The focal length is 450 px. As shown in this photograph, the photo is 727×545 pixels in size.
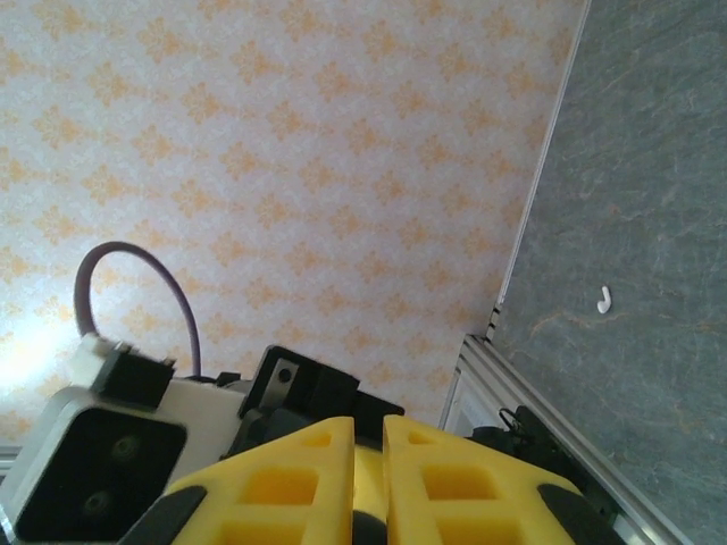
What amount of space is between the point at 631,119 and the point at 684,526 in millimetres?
447

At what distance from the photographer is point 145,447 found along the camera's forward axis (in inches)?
5.90

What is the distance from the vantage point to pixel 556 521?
2.17 inches

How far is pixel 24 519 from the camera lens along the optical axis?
0.128 meters

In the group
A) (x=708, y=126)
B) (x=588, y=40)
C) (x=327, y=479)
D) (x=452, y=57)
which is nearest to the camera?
(x=327, y=479)

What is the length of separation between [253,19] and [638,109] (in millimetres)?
526

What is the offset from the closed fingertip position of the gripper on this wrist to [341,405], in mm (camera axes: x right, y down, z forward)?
(-12, 27, 108)

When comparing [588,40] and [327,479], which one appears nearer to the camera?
[327,479]

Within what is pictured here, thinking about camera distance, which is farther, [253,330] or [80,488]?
[253,330]

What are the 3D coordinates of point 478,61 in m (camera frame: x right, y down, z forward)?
(0.180, -0.336, 0.717)

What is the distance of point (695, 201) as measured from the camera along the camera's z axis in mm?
450

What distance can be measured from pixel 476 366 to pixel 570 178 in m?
0.375

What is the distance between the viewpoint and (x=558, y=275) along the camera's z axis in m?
0.639

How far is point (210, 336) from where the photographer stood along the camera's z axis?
76.3cm

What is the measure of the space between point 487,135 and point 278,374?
2.215 feet

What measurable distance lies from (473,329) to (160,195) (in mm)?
609

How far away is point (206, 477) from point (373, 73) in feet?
2.317

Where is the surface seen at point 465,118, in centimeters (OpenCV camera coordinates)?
(16.3, -25.2, 74.2)

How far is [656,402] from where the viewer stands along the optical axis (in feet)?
1.530

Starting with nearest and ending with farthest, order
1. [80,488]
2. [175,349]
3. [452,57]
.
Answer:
[80,488] < [452,57] < [175,349]

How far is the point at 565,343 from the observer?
0.608m

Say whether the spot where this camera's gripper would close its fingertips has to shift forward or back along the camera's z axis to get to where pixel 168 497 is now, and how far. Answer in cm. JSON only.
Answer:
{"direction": "back", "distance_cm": 3.3}

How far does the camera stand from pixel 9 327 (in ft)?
2.259

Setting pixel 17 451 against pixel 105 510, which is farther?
pixel 17 451

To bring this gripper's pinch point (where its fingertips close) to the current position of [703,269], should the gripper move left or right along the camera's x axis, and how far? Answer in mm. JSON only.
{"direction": "right", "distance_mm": 331}

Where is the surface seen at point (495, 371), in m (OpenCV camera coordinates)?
(0.219, 0.177, 0.760)

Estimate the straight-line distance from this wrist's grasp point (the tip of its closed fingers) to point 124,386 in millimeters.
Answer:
105
